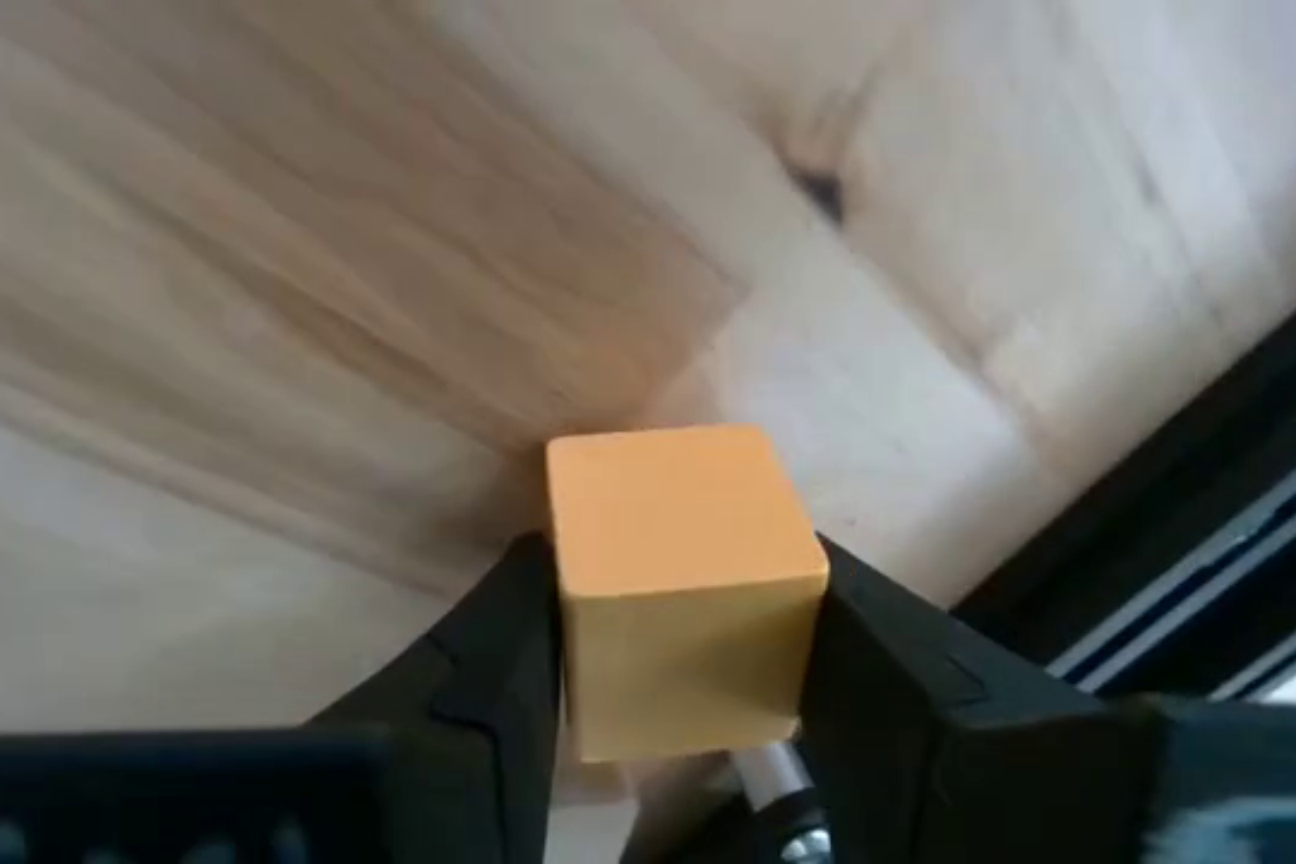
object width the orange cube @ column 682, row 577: 29 millimetres
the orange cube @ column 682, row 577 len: 43 millimetres
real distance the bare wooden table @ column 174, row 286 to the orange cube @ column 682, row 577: 64 millimetres
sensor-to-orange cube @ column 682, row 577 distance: 88 millimetres
